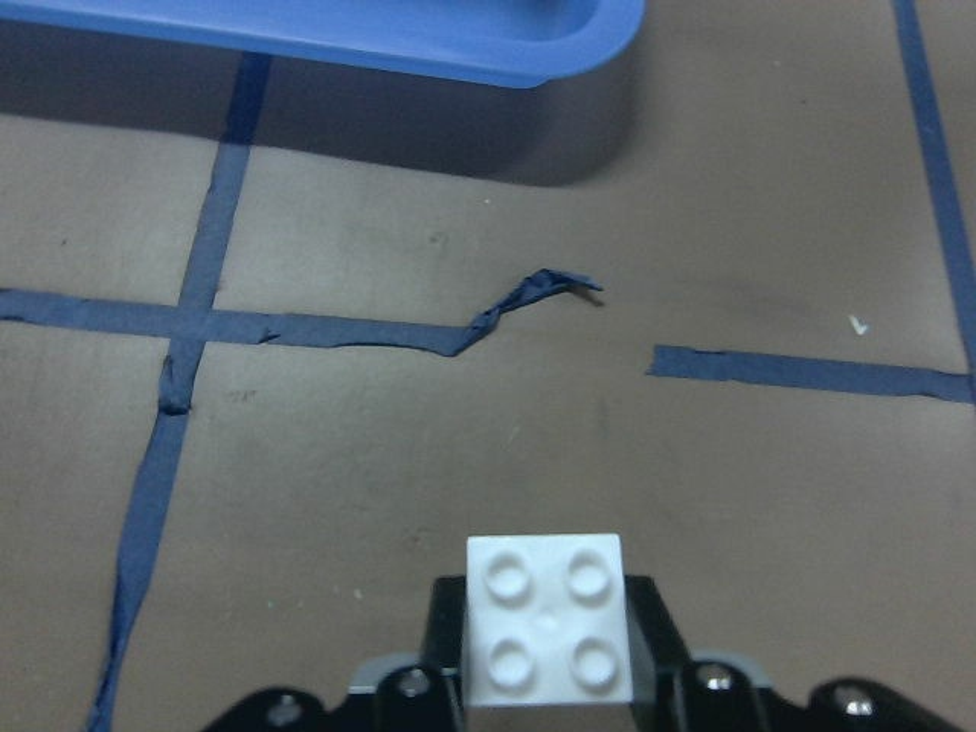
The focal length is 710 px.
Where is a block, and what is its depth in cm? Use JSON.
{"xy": [546, 601], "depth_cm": 14.1}
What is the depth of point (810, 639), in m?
0.188
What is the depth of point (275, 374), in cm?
20.3
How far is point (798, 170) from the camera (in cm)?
24.5
